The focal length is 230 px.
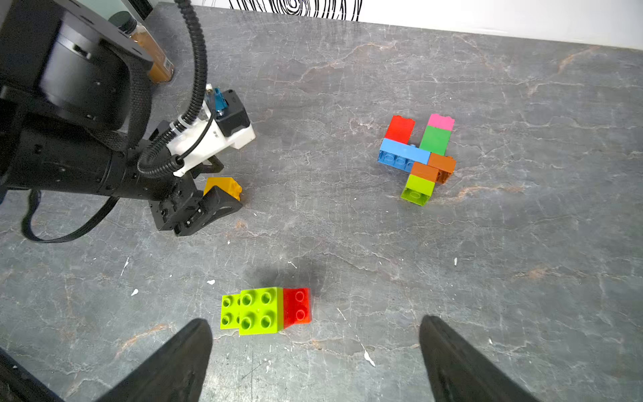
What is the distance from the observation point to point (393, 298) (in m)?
0.27

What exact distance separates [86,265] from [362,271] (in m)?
0.42

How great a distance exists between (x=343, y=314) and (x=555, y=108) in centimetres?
41.2

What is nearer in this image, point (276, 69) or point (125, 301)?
point (125, 301)

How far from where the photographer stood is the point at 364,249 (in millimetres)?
299

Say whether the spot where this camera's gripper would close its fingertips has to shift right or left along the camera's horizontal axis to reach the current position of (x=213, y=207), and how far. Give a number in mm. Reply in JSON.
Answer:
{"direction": "left", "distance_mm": 114}

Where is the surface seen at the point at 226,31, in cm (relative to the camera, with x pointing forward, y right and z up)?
(50.0, -19.7, 34.9)

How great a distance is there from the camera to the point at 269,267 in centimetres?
30.9

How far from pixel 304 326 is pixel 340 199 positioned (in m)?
0.16

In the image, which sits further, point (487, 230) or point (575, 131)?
point (575, 131)

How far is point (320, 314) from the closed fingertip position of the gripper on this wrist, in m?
0.20

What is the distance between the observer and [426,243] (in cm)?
29.0

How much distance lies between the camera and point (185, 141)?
22.4cm

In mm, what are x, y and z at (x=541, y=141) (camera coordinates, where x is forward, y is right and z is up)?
(315, 318, 77)

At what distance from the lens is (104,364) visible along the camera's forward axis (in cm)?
29.5

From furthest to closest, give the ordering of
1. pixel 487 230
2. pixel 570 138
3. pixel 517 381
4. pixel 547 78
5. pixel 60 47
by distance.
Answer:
pixel 547 78, pixel 570 138, pixel 487 230, pixel 517 381, pixel 60 47

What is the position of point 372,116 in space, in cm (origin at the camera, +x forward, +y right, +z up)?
(36.9, 9.5, 12.8)

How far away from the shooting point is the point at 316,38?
0.45 meters

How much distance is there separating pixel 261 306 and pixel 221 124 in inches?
6.75

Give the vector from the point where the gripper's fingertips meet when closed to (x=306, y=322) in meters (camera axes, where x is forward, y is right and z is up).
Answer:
(0.134, -0.009, -0.065)

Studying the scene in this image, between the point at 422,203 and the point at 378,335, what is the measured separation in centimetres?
16.5

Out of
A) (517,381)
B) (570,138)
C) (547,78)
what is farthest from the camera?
(547,78)

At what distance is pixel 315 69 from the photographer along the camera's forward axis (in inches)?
16.61

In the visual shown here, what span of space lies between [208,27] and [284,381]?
655 millimetres

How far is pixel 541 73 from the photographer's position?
35.1 centimetres

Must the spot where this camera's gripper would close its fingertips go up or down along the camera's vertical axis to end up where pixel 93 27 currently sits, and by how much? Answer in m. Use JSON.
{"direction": "up", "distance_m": 0.151}

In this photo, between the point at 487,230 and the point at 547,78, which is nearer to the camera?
the point at 487,230
